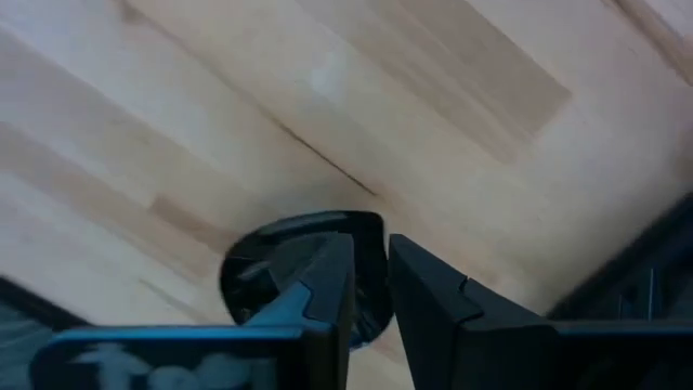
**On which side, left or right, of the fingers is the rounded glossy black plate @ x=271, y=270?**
The rounded glossy black plate @ x=271, y=270? left.

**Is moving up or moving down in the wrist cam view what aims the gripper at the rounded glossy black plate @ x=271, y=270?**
Move the hand down.

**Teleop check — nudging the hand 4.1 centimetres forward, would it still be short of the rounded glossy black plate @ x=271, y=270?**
yes

